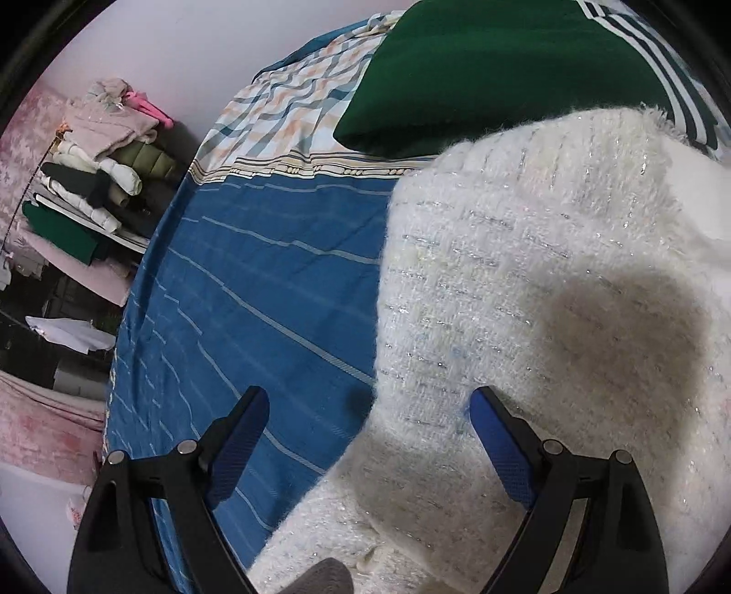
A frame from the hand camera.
Query: From the camera, how far is the surface at (205, 164) in centimetres? Tell me briefly.
Result: The surface at (205, 164) sits about 43.7 centimeters away.
Query: Camera-wise, the surface at (273, 79) or the surface at (168, 230), which is closer? Tell me briefly.
Result: The surface at (168, 230) is closest.
Query: does the surface at (178, 146) sit further than 50 centimeters away from the lens
Yes or no?
Result: yes
Query: Looking at this photo, what's the depth of the surface at (161, 179) in centimetres? Tell me briefly.
Result: The camera is 96.2 centimeters from the surface at (161, 179).
Query: Compute the depth of the surface at (201, 514) in camera coordinates. Report lengths in centimetres. Tell me briefly.
Result: About 4.1 centimeters.
